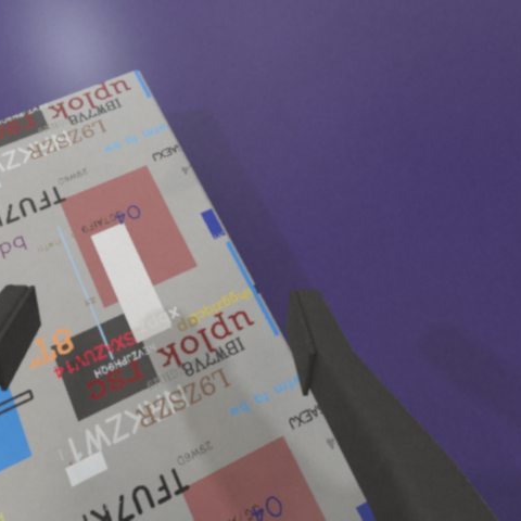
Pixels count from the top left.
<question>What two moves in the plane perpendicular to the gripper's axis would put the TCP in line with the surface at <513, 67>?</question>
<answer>Right: 17 cm / up: 5 cm.</answer>
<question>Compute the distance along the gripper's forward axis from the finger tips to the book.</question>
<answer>Roughly 2 cm.</answer>
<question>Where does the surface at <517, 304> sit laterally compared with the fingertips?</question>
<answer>Right: 14 cm.</answer>
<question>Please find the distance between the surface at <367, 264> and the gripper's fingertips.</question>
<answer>Roughly 11 cm.</answer>
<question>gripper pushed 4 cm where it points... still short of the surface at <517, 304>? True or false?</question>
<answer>True.</answer>
